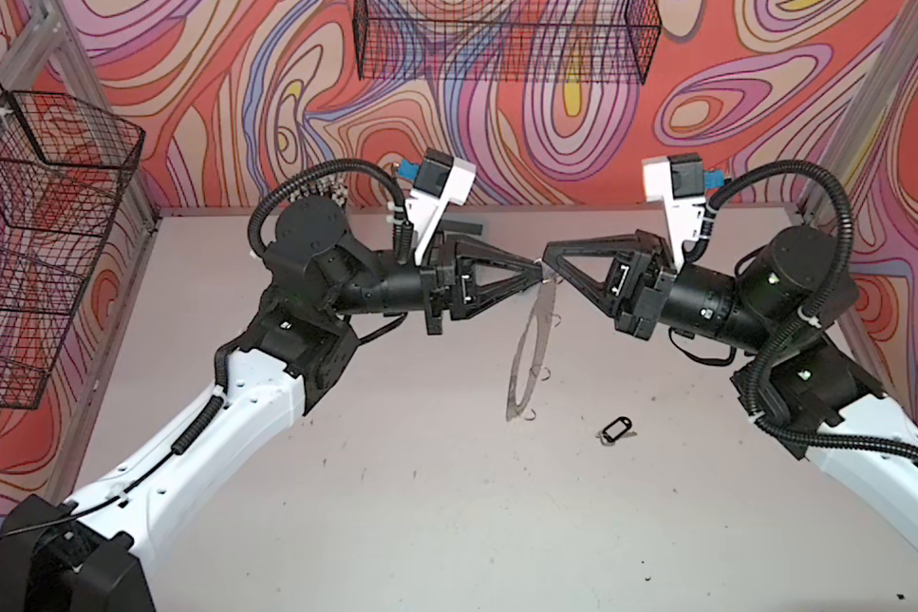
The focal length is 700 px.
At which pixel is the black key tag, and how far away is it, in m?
(613, 431), 0.963 m
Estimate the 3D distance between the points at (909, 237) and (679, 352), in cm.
64.2
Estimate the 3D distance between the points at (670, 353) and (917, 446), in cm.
19.1
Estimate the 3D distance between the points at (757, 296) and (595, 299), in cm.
12.8
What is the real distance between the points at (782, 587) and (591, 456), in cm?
27.0
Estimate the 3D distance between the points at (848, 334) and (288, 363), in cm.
93.7
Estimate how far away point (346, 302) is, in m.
0.610
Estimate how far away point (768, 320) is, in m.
0.544
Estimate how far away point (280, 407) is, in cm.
54.6
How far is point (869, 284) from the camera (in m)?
1.138
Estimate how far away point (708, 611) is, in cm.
82.7
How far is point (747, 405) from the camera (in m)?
0.554
